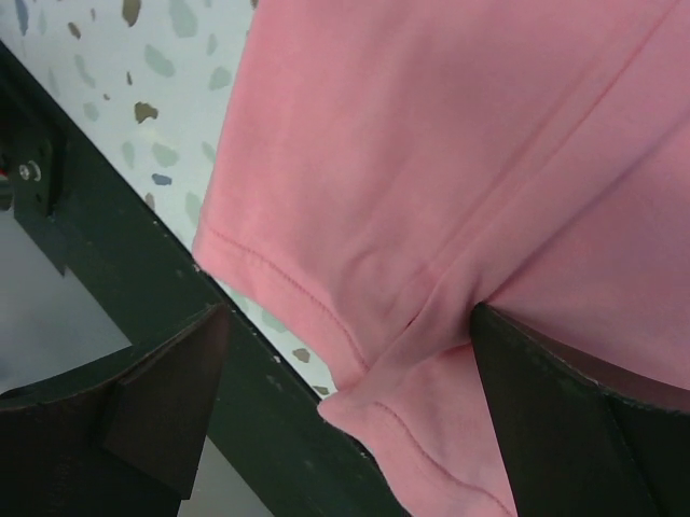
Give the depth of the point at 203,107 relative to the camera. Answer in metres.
0.187 metres

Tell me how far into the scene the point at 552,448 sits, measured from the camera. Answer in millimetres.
91 millimetres

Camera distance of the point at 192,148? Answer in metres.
0.200 metres

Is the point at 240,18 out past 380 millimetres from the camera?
No

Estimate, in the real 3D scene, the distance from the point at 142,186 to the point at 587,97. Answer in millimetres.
217 millimetres

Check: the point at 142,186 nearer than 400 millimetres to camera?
Yes

